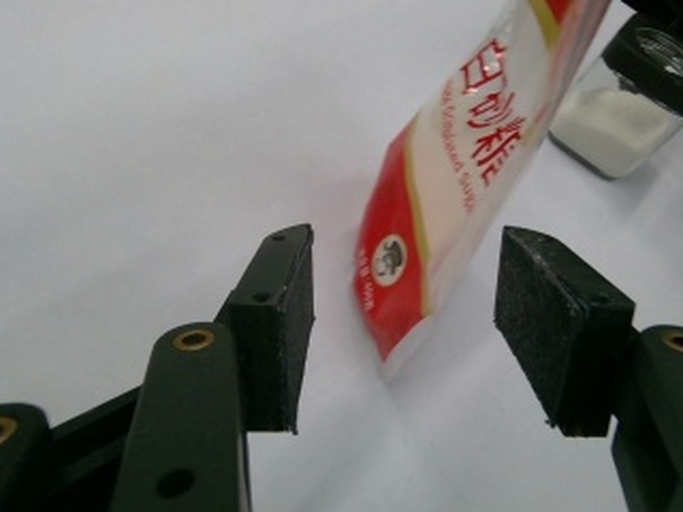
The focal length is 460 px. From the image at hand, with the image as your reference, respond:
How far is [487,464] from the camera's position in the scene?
0.663 ft

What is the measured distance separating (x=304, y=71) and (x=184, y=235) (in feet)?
0.507

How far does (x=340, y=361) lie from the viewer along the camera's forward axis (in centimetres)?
20.9

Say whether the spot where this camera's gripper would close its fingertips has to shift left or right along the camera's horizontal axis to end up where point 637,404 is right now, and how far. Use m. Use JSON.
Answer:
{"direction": "right", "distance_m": 0.030}

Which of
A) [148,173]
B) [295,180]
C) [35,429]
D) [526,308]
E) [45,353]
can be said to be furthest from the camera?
[295,180]

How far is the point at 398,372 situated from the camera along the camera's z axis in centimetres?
21.1

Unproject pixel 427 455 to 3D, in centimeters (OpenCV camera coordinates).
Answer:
(3.7, 8.6, 19.7)

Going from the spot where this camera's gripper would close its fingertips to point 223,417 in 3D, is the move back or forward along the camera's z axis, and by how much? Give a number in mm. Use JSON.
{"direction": "back", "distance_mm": 53}

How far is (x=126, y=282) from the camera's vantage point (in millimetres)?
204

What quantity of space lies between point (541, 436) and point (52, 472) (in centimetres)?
21.1

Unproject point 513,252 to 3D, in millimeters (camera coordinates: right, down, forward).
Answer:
(37, -1, 99)

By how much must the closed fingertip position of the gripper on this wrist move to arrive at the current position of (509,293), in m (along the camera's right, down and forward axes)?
(0.023, 0.006, -0.009)

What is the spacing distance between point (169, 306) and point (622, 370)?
0.177 m

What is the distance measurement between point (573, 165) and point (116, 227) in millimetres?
309

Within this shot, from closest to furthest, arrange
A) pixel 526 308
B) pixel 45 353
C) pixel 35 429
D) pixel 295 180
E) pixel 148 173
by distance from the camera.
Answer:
pixel 35 429, pixel 526 308, pixel 45 353, pixel 148 173, pixel 295 180

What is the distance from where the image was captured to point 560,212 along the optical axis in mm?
309

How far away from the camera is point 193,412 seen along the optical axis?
0.059m

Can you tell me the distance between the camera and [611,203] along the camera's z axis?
1.078 feet

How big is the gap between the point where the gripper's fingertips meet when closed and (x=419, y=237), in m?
0.076

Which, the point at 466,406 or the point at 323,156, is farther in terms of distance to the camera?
the point at 323,156

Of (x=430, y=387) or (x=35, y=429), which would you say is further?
(x=430, y=387)

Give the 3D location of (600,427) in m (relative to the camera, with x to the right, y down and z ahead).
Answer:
(0.045, 0.030, 0.078)

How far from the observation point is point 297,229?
0.111m

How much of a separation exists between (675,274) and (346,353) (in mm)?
248

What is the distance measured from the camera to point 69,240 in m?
0.208

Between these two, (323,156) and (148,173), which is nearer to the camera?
(148,173)

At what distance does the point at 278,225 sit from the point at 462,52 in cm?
24.9
